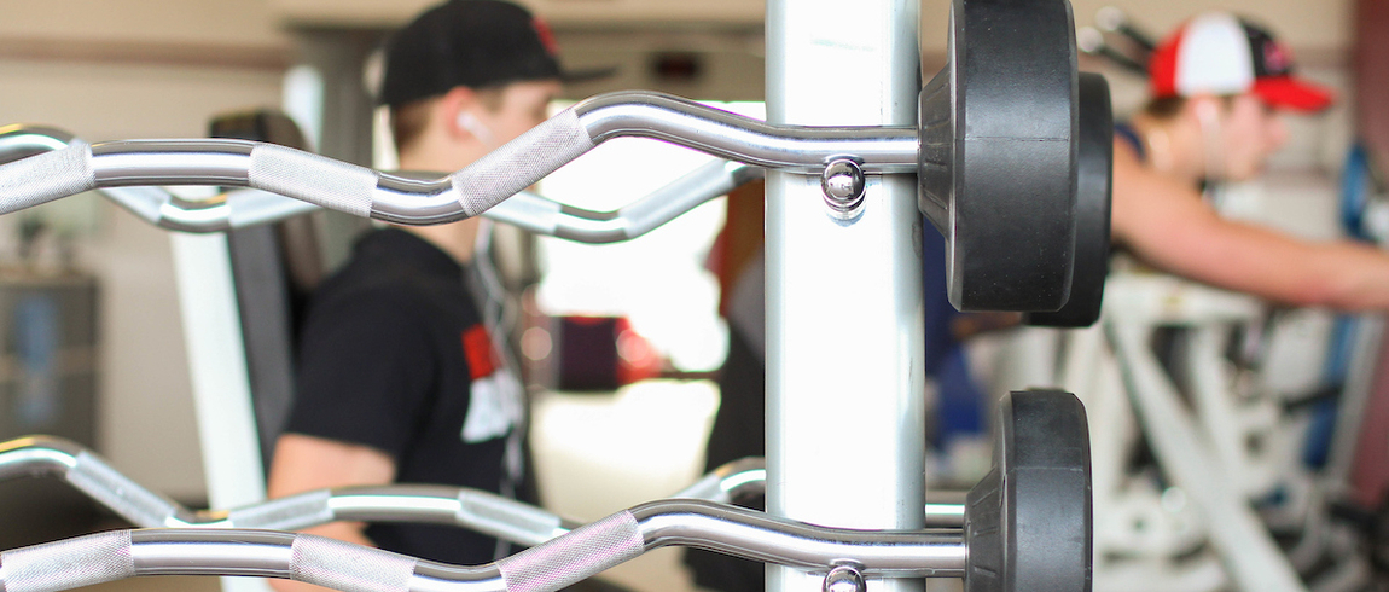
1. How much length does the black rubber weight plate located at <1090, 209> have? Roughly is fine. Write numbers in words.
eight inches
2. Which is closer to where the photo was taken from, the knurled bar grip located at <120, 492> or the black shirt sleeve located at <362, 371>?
the knurled bar grip
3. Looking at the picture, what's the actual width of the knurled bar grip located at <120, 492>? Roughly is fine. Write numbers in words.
one inch
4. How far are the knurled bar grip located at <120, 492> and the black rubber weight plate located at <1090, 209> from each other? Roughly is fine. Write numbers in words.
thirty-two inches
